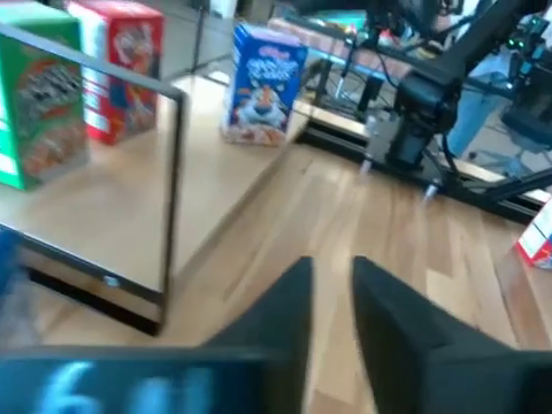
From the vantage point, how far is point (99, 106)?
357 millimetres

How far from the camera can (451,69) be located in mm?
495

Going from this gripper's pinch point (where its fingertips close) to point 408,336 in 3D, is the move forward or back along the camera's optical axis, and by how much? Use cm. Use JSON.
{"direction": "back", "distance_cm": 4.6}

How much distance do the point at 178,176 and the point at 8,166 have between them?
0.166 m

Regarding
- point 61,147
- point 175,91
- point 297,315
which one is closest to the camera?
point 297,315

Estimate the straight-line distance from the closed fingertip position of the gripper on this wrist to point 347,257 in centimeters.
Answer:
29.3

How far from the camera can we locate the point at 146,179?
0.348m

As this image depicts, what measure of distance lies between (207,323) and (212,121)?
28.1 cm

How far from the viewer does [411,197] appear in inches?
21.15

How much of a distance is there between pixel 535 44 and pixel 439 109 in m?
1.214

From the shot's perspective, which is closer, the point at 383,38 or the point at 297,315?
the point at 297,315

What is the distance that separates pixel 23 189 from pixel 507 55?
5.783ft

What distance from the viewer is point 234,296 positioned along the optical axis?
318mm

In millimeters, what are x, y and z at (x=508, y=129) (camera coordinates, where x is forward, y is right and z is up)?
(2780, 1824, 609)

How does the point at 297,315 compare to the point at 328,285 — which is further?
the point at 328,285

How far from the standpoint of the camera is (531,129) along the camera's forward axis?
8.719 feet

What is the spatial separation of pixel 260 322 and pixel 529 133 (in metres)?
3.293

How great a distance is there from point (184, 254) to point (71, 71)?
16.6 cm

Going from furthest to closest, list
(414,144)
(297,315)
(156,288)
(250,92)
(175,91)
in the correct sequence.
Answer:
1. (414,144)
2. (250,92)
3. (156,288)
4. (175,91)
5. (297,315)

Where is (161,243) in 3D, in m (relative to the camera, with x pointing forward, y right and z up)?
(0.288, -0.086, -0.027)

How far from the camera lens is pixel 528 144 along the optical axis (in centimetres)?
272.8

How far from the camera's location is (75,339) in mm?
259

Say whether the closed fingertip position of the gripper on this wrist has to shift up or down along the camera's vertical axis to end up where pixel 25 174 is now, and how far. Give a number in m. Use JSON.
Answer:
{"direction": "up", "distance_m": 0.044}

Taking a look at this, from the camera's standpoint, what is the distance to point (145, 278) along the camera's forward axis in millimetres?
256

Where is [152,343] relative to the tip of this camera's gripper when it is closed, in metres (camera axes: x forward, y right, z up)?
(0.159, -0.105, -0.076)

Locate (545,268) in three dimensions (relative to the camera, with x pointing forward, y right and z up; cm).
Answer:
(45.7, 35.1, -8.0)

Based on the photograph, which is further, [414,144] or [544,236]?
[414,144]
